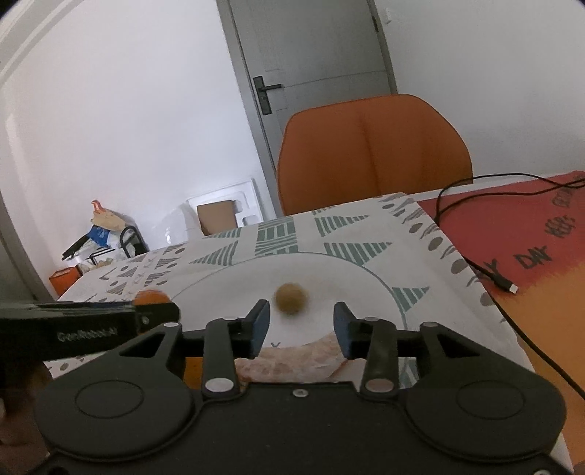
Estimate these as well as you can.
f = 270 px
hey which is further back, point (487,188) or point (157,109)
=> point (157,109)
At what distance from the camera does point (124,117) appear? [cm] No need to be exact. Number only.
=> 135
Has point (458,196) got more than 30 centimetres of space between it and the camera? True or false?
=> True.
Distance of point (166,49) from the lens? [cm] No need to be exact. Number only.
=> 118
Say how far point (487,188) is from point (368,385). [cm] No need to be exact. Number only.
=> 45
